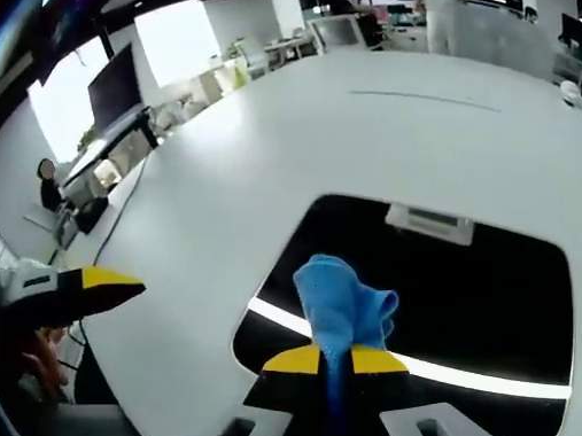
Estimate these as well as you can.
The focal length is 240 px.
From the lens, the point at x=328, y=141 is about 299mm away.
The distance between the lens and the point at x=157, y=87 is 3821mm.
The point at x=158, y=95 appears at a camera distance of 3901mm.
A string stretched from the point at x=229, y=222 to the point at x=241, y=356 would measure 138mm.
The camera depth at the point at x=241, y=356 is 138mm.
The distance of the point at x=186, y=114 from the point at x=328, y=141 is about 4698mm.
The distance between the camera and the point at x=229, y=222 comes out to 242mm.
